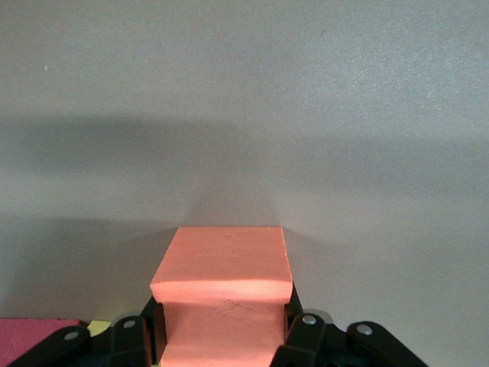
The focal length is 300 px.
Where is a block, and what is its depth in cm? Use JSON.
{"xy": [221, 283], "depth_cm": 12.7}
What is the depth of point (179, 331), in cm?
13.2
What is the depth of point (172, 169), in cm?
17.1
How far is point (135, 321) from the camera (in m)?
0.11
